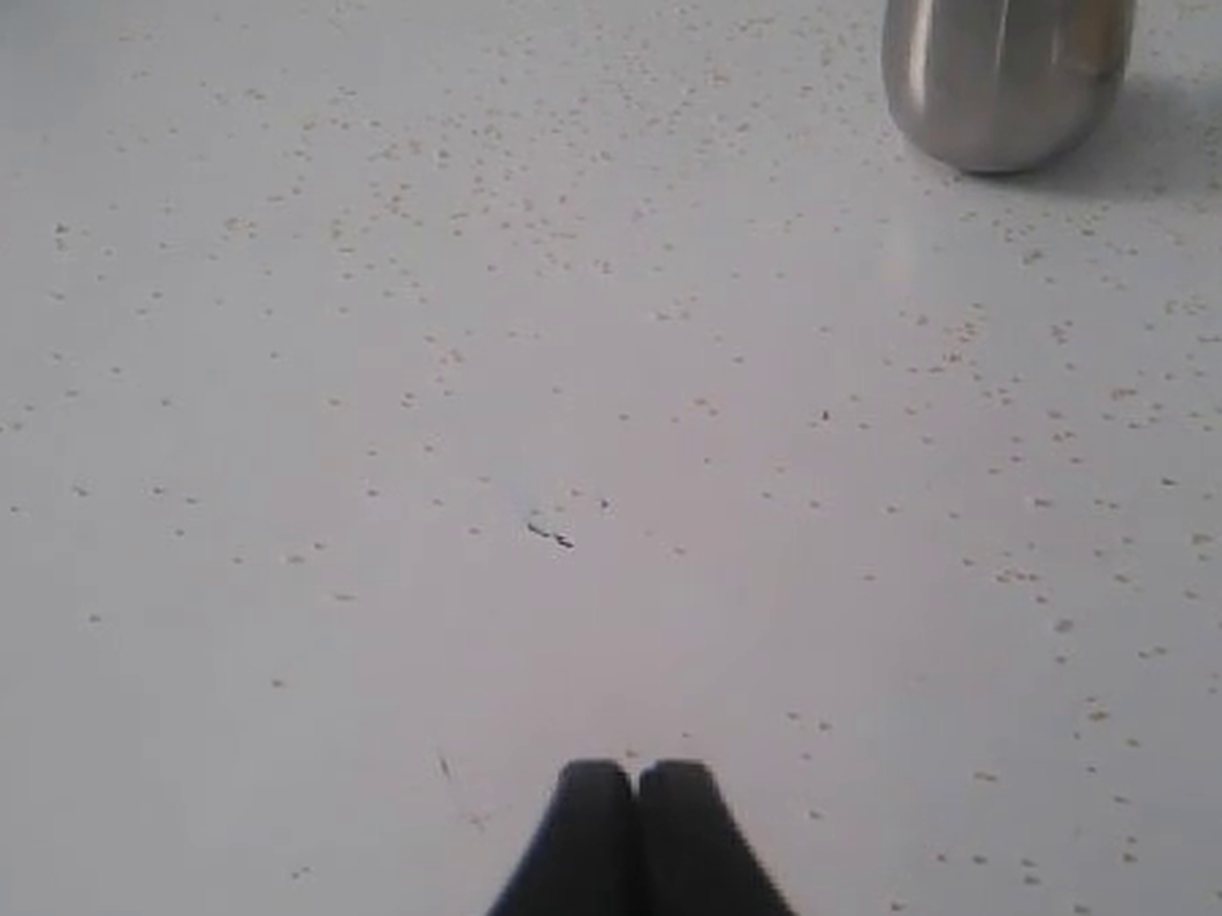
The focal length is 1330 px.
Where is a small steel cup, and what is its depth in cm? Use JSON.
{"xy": [1012, 6], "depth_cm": 37.8}
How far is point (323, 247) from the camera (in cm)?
43.3
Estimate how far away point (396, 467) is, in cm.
35.3
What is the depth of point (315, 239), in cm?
43.6
